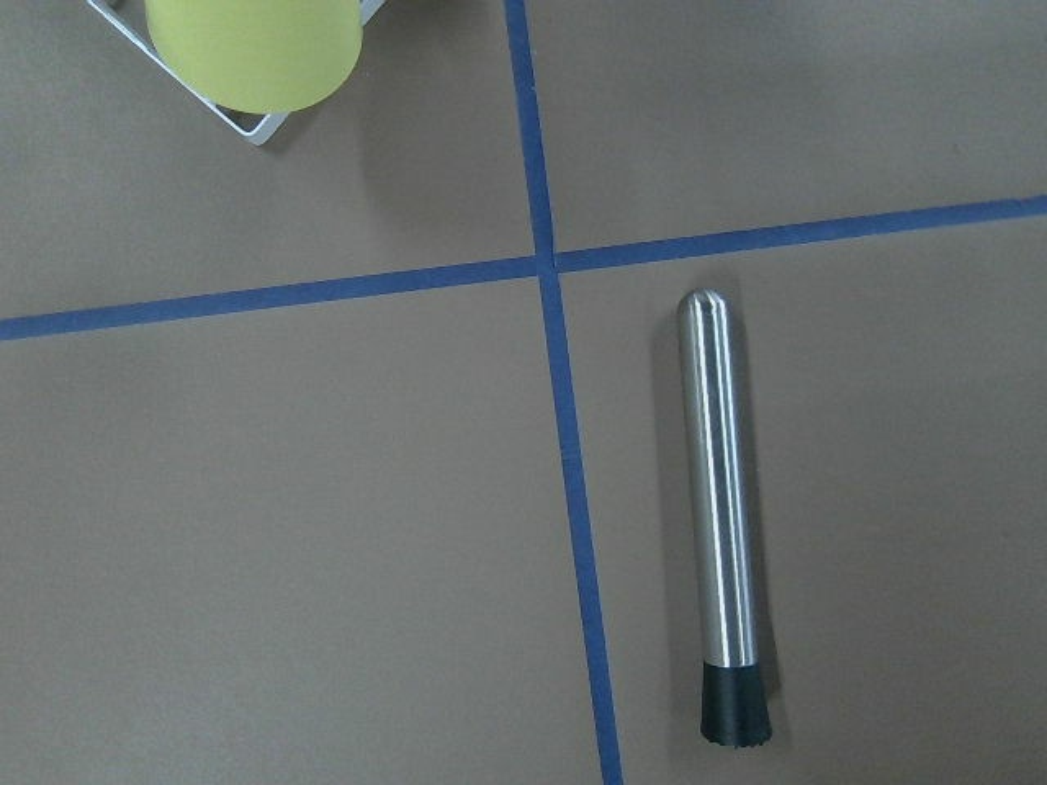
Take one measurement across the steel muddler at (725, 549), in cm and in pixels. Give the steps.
Actual size ≈ 21.4 cm
Edges: (711, 291), (737, 746)
Size in pixels = sqrt((737 - 711)^2 + (746 - 291)^2) = 456 px
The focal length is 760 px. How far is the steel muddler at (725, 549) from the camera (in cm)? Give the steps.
Depth = focal length * actual size / size in pixels = 760 * 21.4 / 456 = 35.7 cm
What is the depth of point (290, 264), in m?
0.360
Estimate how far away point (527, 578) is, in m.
0.366
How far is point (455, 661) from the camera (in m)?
0.366
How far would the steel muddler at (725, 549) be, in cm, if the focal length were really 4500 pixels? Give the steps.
Depth = focal length * actual size / size in pixels = 4500 * 21.4 / 456 = 211.2 cm
